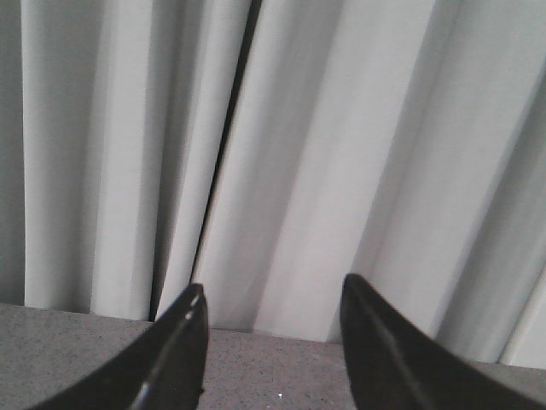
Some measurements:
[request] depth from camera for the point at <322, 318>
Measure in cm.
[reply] The depth is 67.3 centimetres.
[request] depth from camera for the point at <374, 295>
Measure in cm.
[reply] The depth is 9.9 centimetres.
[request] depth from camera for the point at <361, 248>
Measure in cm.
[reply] The depth is 62.9 centimetres.
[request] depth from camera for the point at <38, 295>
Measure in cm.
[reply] The depth is 63.9 centimetres.
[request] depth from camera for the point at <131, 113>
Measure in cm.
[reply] The depth is 52.9 centimetres.
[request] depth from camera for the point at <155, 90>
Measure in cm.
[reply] The depth is 52.2 centimetres.
